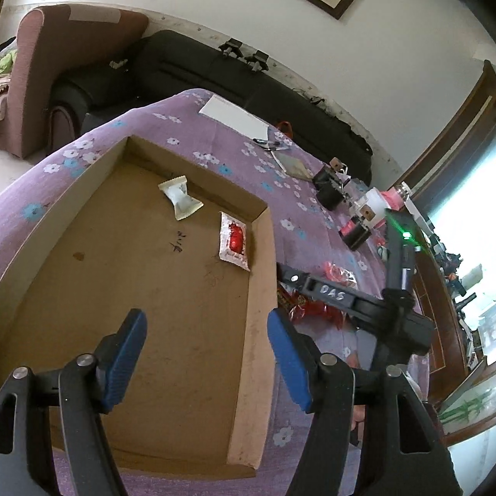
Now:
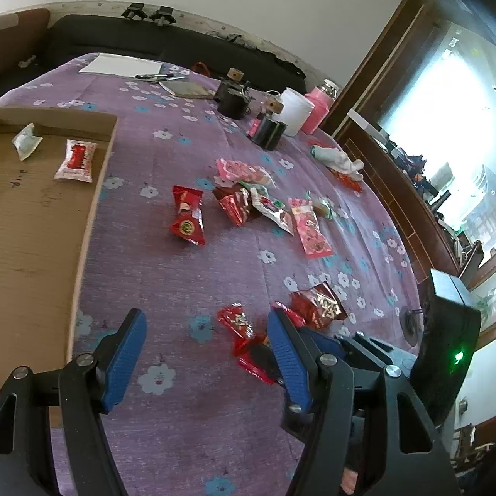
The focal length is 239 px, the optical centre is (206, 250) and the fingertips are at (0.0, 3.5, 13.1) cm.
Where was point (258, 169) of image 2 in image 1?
[349, 275]
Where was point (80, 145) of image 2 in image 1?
[237, 226]
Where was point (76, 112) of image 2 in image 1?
[228, 182]
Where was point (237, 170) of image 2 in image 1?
[339, 275]
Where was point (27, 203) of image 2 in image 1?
[191, 275]
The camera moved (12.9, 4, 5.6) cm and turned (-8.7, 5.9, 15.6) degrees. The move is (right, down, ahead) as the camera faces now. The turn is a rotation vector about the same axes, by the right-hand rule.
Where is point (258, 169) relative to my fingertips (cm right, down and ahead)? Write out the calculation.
Match in image 1: (349, 275)
Lens distortion: too large to triangulate
Estimated depth ≈ 31.3 cm
Right of the camera ≈ 7.1 cm
Down from the camera ≈ -11.3 cm
From the fingertips = (right, down, depth) - fingertips = (7.1, -11.3, 31.3) - (0.0, 3.5, 13.1) = (7.1, -14.8, 18.2) cm
If I closed now, would that point be between the fingertips? no
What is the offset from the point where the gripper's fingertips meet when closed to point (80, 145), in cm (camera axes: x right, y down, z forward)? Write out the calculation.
Match in image 1: (237, 226)
Lens distortion: too large to triangulate
Estimated depth ≈ 21.3 cm
Right of the camera ≈ -13.6 cm
Down from the camera ≈ -11.3 cm
From the fingertips = (right, down, depth) - fingertips = (-13.6, -11.3, 21.3) - (0.0, 3.5, 13.1) = (-13.6, -14.8, 8.2) cm
If I closed now, would that point be between the fingertips? no
